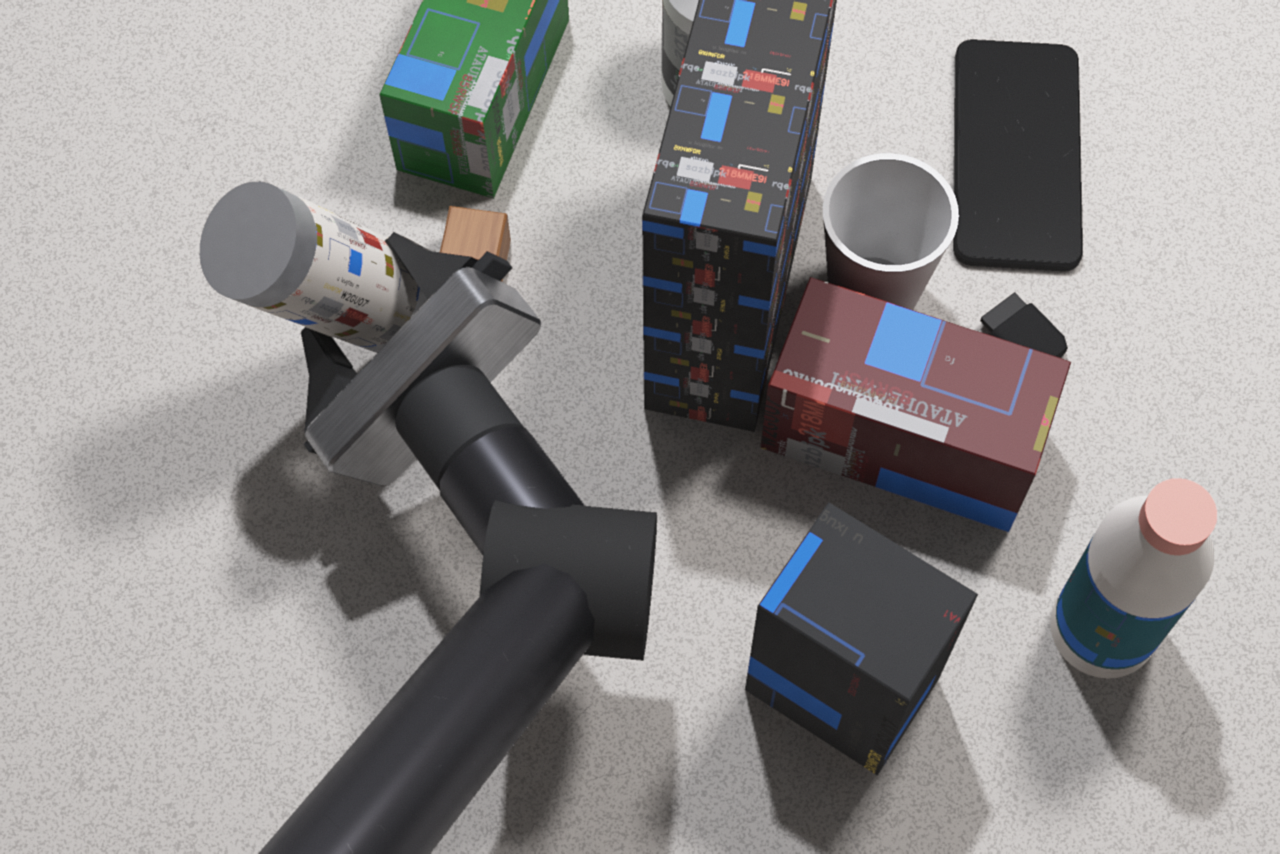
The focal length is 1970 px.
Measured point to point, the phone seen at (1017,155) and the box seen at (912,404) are 8.1 inches apart.
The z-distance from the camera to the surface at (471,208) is 42.2 inches.
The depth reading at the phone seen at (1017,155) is 42.3 inches.
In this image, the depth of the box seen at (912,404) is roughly 36.9 inches.
